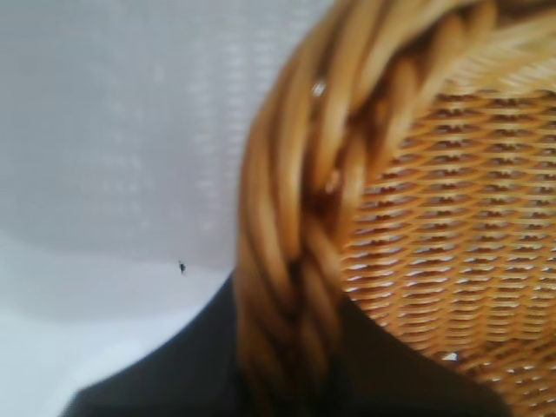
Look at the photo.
**Tell me whether the spot at (110,342) is closer to the camera than the spot at (529,293). Reply YES or NO.**
NO

**Tell me whether the spot at (192,22) is closer to the camera than the spot at (52,325). Reply YES or NO.**
YES

**Tell me whether the spot at (506,291) is closer to the camera than the spot at (498,138). Reply YES or NO.**
NO

**In this picture, how far from the camera is the spot at (379,249)?**
about 15.8 cm

**If you stretched a string from the spot at (192,22) straight to the spot at (52,325), how long would it be?**
about 15.1 cm

